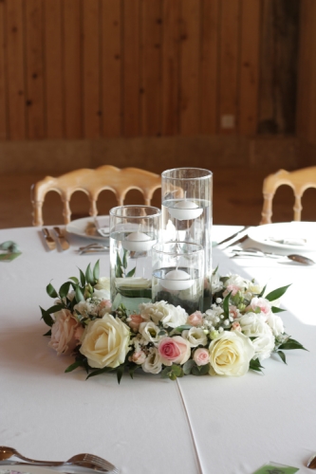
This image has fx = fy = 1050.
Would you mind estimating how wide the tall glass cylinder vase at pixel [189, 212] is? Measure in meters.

Probably around 0.09 m.

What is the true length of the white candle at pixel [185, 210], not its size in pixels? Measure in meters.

Around 0.06 m, longest side.

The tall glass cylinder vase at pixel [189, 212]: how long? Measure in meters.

Approximately 0.25 m.

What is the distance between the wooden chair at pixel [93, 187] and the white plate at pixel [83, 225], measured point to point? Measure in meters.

0.40 m or so.

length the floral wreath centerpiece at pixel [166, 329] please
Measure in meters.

Best guess, 0.41 m.

